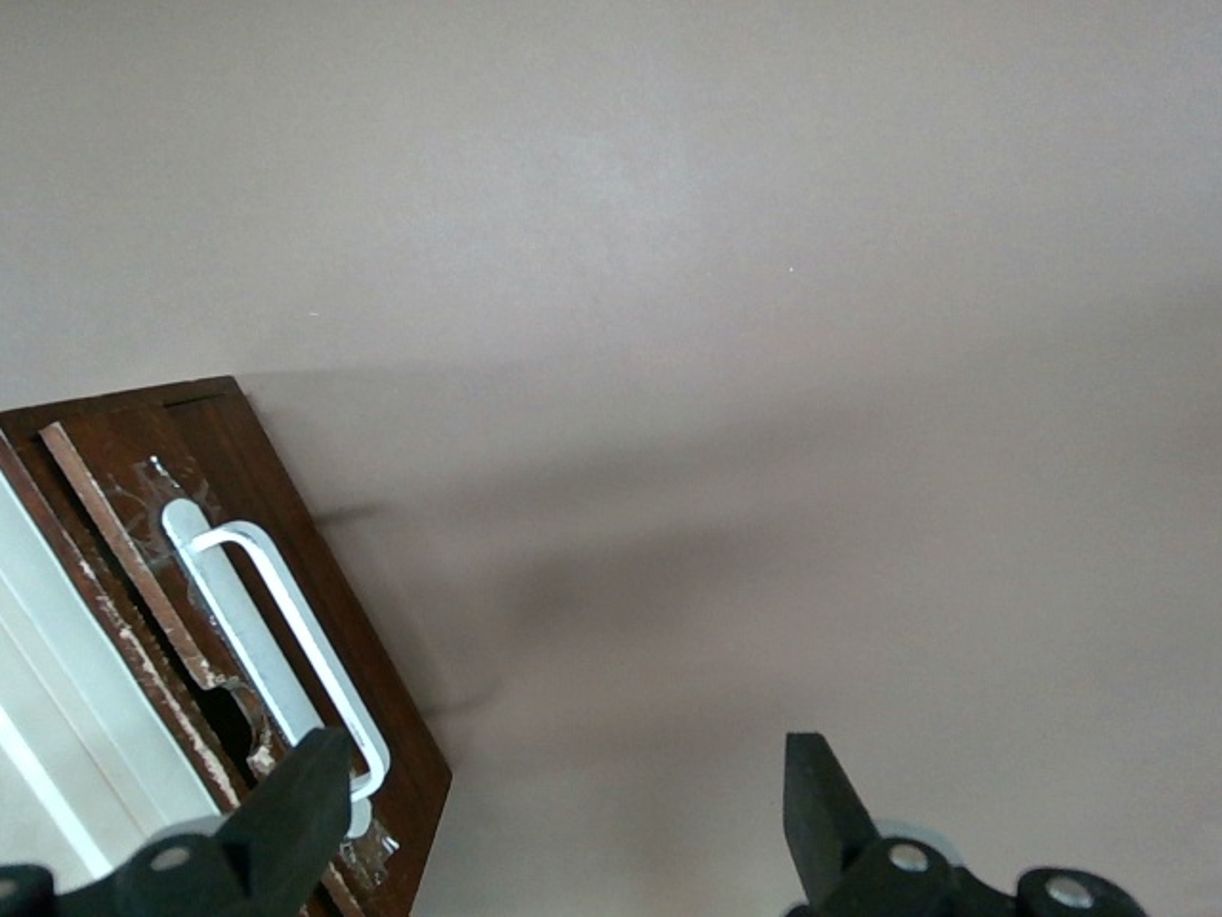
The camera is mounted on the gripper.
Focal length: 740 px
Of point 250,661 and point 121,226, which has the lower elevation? point 121,226
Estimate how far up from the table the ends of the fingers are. around 38.8 cm
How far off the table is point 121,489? around 16.8 cm
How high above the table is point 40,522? around 19.9 cm
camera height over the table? around 53.3 cm
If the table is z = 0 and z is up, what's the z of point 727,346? around 0.0 cm
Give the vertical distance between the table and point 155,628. around 17.5 cm
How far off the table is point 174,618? around 18.0 cm
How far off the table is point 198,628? around 17.3 cm
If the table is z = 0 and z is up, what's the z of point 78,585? around 19.7 cm
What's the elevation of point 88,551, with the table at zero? around 18.8 cm
